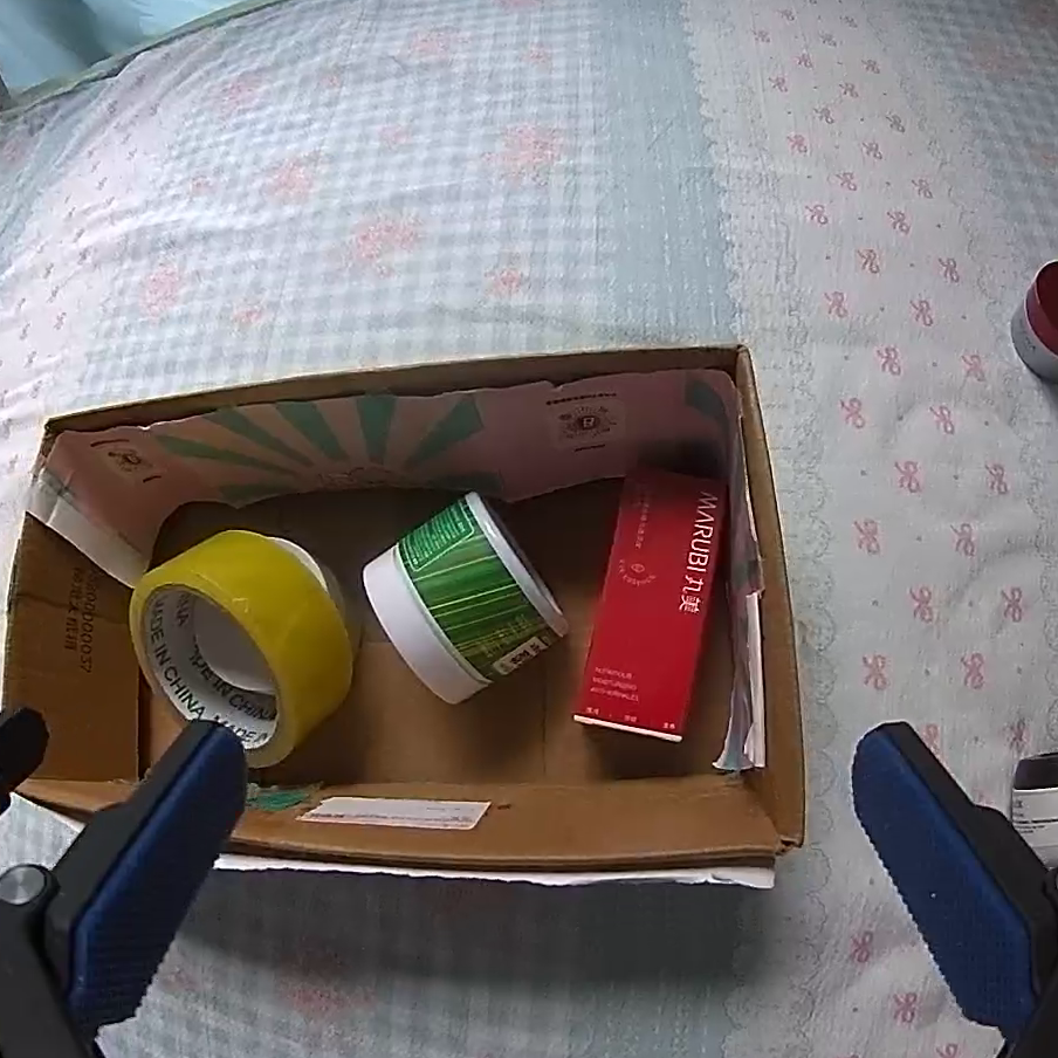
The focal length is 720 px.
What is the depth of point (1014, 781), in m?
0.25
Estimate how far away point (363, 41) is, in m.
0.47
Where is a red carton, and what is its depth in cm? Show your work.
Location: (671, 520)
Edges: (627, 729), (682, 475)
Span in the image = sqrt((682 - 627)^2 + (729 - 475)^2) = 260 px
Actual span ≈ 10.2 cm
Distance from the camera = focal length * actual span / span in the image = 720 * 10.2 / 260 = 28.2 cm
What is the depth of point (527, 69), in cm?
43.1
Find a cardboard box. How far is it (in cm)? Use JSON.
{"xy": [579, 799], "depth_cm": 25.4}
